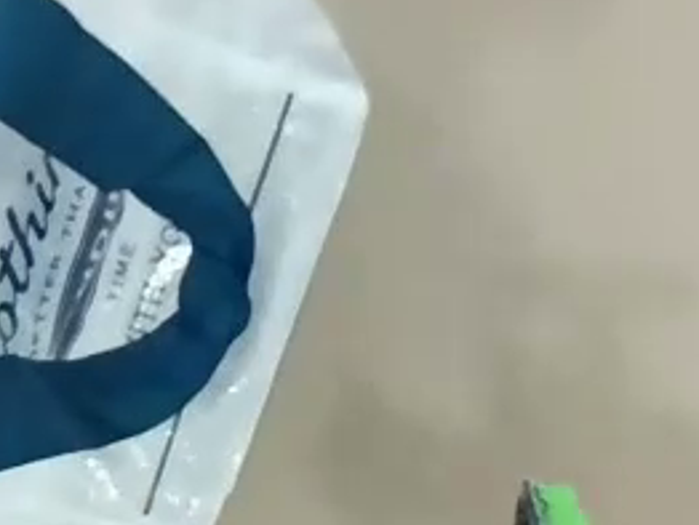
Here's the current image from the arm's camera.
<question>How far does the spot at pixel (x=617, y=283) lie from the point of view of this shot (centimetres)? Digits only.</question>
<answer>44.9</answer>
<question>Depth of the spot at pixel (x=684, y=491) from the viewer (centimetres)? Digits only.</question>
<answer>42.3</answer>
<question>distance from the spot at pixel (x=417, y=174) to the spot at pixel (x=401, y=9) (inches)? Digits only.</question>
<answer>3.6</answer>
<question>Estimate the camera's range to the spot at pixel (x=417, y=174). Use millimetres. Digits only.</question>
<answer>477</answer>
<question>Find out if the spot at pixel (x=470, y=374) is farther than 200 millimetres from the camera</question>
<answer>yes</answer>
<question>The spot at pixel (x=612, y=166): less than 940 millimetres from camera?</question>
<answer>yes</answer>
